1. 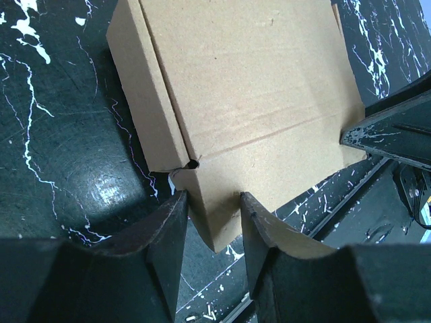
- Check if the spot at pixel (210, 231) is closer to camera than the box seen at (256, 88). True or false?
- True
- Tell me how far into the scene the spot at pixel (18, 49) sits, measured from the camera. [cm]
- I'd estimate 14.4 centimetres.
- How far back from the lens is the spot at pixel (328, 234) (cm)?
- Maybe 26.5 centimetres.
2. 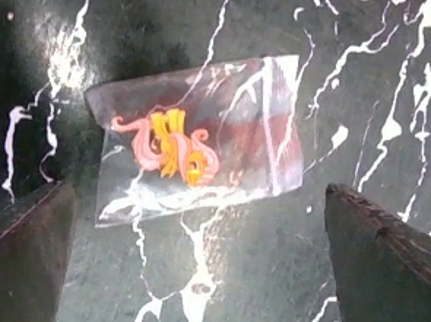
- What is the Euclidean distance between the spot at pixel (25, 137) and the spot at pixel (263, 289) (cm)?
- They're about 9.5 centimetres apart.
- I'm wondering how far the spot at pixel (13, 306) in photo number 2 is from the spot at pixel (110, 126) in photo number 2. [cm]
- My estimate is 5.8 centimetres.
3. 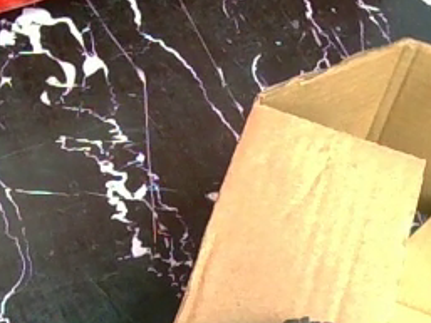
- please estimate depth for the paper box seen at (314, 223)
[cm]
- Looks like 16.2 centimetres.
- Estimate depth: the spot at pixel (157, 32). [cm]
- 29.7 centimetres from the camera.
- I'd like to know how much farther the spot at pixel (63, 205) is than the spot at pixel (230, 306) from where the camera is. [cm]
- By about 10.3 centimetres.
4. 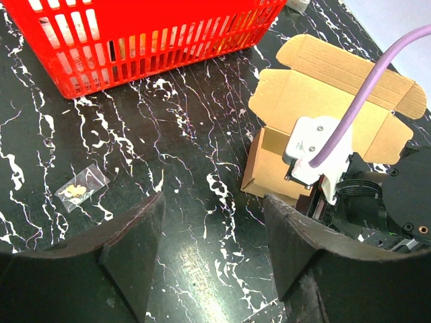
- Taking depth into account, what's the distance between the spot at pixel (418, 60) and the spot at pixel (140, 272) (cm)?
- Somewhere around 81.0 centimetres.
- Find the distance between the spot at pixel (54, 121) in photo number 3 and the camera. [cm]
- Around 26.9 centimetres.
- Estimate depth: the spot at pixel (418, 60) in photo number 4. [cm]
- Looks like 64.1 centimetres.
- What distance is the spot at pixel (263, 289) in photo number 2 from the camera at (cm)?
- 19.4 centimetres or so.
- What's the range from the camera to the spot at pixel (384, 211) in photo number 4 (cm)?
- I'd say 22.6 centimetres.
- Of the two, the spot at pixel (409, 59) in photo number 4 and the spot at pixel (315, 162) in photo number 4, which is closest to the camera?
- Looks like the spot at pixel (315, 162) in photo number 4.
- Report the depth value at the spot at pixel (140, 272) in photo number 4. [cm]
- Maybe 10.5 centimetres.
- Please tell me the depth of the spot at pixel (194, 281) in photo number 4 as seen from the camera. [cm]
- I'd estimate 34.4 centimetres.
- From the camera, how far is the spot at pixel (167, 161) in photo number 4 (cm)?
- Estimated at 40.0 centimetres.
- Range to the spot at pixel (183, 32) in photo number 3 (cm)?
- It's about 30.0 centimetres away.
